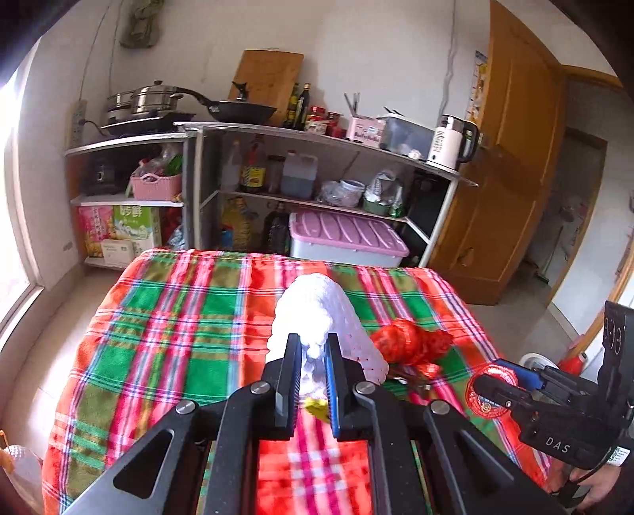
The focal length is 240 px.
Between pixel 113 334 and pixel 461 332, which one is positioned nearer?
pixel 113 334

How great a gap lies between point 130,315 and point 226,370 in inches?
5.80

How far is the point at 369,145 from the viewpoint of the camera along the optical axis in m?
0.898

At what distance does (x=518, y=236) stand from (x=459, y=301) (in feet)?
4.191

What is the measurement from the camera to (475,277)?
127.0 centimetres

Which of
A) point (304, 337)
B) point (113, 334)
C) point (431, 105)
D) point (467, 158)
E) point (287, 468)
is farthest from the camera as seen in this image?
point (431, 105)

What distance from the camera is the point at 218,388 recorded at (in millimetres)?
201

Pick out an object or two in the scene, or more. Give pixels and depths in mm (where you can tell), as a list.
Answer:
- plaid-covered table [167,317]: 253 mm
- white foam fruit net [317,309]

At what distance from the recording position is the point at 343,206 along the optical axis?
116.4 cm

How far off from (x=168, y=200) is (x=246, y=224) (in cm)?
47.4

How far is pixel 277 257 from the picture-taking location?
15.82 inches

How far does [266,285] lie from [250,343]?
0.344 ft

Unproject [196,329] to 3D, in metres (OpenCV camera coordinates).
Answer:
(-0.135, 0.060, 0.252)

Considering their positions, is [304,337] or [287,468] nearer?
[304,337]

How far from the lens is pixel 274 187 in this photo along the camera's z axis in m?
1.123

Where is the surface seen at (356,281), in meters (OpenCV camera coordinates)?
(0.067, 0.007, 0.392)

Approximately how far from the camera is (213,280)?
1.072 ft

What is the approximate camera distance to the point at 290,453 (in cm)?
16.2
